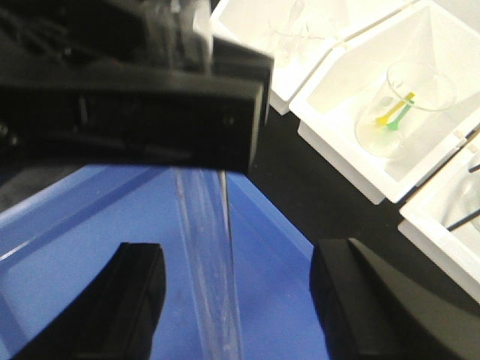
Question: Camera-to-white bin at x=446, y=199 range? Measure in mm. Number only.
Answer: 423

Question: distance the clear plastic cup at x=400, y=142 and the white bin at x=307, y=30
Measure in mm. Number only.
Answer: 221

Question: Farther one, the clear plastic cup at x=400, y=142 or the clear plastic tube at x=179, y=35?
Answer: clear plastic cup

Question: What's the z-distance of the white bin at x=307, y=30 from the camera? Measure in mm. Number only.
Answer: 544

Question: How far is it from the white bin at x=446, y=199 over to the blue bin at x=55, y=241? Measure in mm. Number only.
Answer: 418

